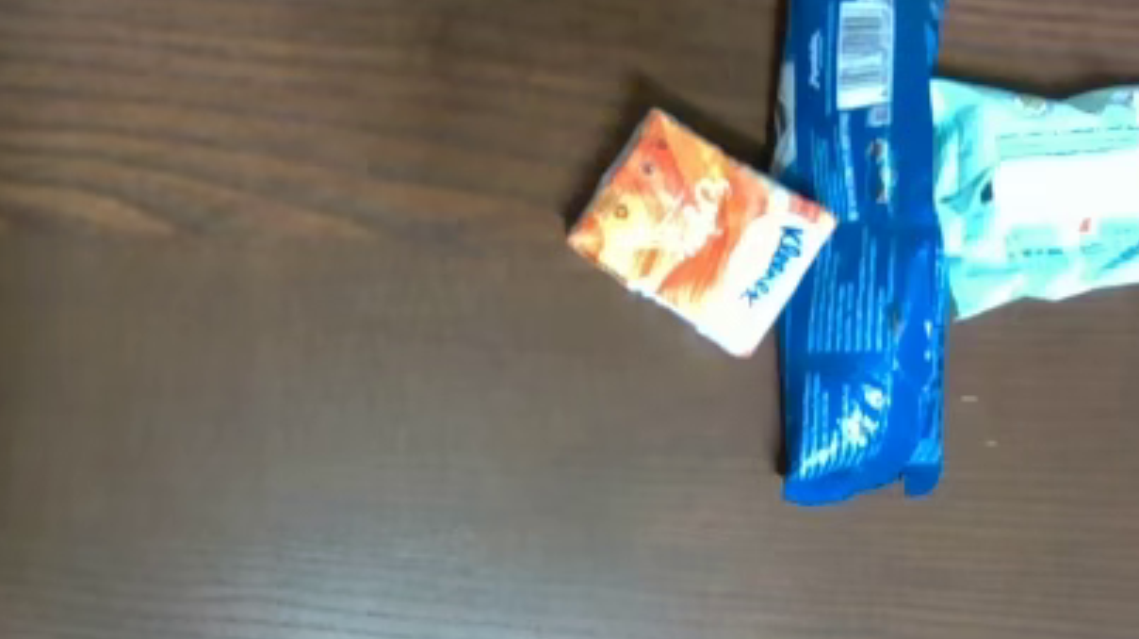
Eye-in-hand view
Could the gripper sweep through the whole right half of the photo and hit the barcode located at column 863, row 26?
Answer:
yes
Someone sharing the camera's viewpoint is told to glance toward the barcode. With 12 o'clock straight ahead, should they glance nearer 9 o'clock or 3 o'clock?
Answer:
3 o'clock
